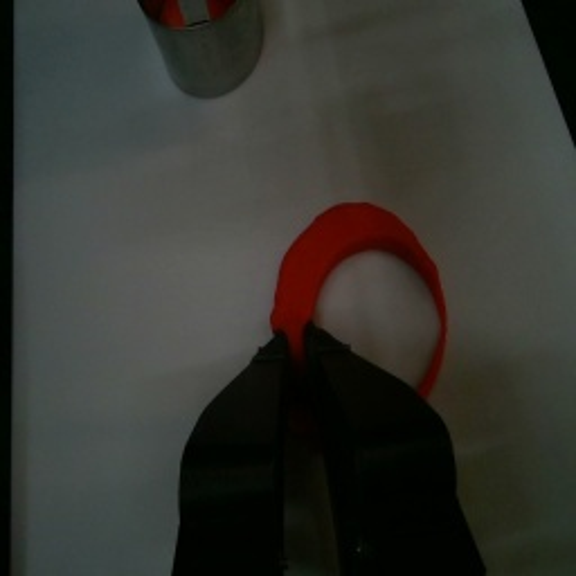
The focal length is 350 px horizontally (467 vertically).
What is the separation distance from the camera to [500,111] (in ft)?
0.534

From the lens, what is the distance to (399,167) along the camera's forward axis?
0.528 ft

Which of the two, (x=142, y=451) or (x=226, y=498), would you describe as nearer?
(x=226, y=498)

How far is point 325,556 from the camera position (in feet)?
0.426

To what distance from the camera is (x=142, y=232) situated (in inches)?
6.47

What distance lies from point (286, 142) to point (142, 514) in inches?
5.36

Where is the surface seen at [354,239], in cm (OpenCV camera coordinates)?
(2.8, -1.6, 14.8)

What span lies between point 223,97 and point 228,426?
5.32 inches

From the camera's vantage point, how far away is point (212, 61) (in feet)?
0.525

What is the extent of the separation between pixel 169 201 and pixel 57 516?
0.365 ft

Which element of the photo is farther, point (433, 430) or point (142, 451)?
point (142, 451)

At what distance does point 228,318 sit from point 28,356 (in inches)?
3.66

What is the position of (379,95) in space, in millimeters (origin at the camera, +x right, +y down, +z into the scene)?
(44, -70, 168)

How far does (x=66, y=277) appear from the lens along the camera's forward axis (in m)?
0.163

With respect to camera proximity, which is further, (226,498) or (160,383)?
(160,383)

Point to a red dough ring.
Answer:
(381, 259)

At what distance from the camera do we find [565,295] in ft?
0.474

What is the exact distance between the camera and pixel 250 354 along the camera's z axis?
0.149 meters

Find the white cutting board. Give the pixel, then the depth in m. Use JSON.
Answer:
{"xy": [113, 273], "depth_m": 0.162}
